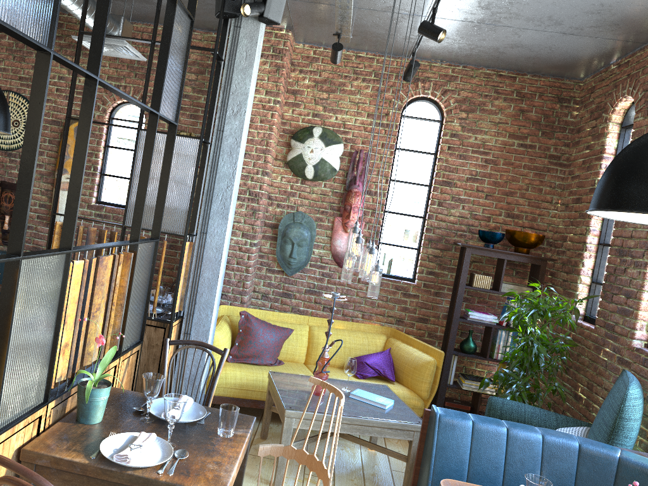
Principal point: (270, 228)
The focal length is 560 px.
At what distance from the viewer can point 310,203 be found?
5.42 meters

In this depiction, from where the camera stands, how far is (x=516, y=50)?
15.2 ft

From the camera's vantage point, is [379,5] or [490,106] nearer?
[379,5]

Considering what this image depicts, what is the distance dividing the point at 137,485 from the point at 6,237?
4.48m

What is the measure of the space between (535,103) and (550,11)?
4.97 feet

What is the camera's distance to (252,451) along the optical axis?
3.91 m

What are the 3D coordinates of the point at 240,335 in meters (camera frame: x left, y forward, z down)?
(0.26, 4.68, 0.90)

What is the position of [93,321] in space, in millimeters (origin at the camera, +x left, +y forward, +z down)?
(799, 2509, 419)

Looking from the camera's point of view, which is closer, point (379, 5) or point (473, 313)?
point (379, 5)

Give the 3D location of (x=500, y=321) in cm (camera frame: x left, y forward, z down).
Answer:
(-207, 502, 84)

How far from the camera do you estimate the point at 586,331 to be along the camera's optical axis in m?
4.21

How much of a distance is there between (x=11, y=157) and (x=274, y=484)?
425 centimetres

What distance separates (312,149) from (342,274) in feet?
5.51

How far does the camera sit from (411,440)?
3.57m

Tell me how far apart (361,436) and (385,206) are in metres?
2.13

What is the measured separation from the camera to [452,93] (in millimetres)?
5234

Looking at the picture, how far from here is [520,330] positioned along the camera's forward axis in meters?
4.22

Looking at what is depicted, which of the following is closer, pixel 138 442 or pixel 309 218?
pixel 138 442

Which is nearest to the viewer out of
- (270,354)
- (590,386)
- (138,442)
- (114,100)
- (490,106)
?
(138,442)

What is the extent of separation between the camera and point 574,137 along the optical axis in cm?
505

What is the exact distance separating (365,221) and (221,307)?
1.59 m

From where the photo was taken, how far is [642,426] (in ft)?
10.9

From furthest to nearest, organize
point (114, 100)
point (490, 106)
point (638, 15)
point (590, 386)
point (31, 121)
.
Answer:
point (114, 100) > point (490, 106) > point (590, 386) > point (638, 15) > point (31, 121)
